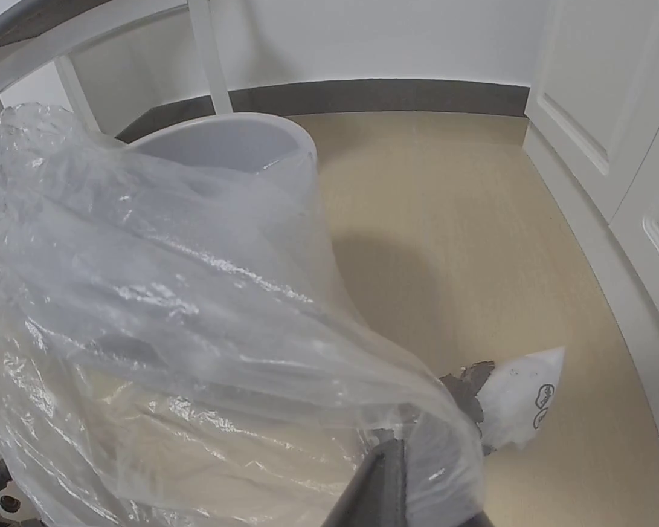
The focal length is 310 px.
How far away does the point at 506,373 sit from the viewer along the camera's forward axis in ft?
0.76

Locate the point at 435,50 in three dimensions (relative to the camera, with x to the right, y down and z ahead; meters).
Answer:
(0.246, -0.554, 0.684)

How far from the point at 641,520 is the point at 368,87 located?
100.1cm

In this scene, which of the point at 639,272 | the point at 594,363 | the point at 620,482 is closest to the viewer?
the point at 620,482

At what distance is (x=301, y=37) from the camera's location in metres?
0.72

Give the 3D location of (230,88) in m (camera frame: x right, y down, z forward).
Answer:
(-0.303, -0.500, 0.849)

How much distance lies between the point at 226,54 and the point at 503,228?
83.7 cm

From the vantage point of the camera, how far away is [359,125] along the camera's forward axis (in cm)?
78.1

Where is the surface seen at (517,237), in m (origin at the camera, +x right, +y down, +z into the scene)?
(0.297, -0.046, 0.439)

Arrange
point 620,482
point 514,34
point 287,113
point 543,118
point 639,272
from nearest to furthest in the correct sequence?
point 620,482, point 639,272, point 543,118, point 514,34, point 287,113

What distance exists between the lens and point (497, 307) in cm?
35.9

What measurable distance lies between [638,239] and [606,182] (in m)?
0.11

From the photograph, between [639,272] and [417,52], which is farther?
[417,52]

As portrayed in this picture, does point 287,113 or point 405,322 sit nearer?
point 405,322

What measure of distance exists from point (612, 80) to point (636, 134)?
98mm

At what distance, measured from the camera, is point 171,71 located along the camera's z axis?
818mm

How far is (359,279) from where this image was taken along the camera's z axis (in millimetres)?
428

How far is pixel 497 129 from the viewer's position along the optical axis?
0.71 meters

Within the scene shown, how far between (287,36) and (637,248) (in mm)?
878

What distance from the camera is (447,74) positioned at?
2.368ft

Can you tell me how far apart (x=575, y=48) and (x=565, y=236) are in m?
0.32

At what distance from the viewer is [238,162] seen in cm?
29.2

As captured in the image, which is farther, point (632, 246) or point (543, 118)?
point (543, 118)
